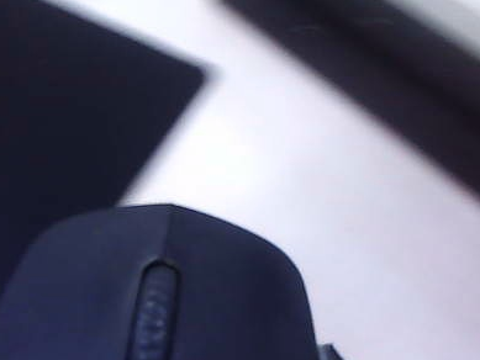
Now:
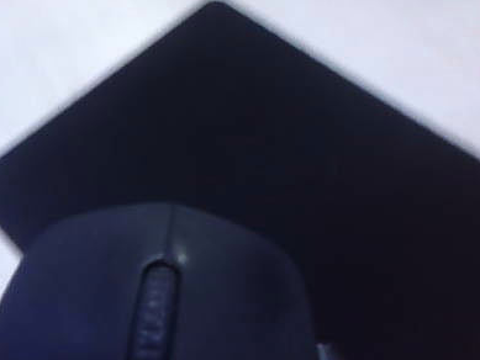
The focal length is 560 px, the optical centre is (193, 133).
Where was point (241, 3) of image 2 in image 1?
out of view
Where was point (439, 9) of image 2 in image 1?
out of view
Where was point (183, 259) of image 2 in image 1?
moved
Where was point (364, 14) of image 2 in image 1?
out of view
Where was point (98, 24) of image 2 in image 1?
out of view
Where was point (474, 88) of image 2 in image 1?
out of view
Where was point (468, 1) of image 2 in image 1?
out of view
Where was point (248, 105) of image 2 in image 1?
out of view
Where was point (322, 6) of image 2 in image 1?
out of view
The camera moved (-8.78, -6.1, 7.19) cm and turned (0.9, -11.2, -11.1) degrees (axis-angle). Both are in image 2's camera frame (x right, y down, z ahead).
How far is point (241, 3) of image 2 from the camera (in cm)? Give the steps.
Same point in image 1: out of view, so can't triangulate
Depth ~ 33.6 cm
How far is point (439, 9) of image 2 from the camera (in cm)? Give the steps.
Same point in image 1: out of view, so can't triangulate
Depth ~ 32.0 cm
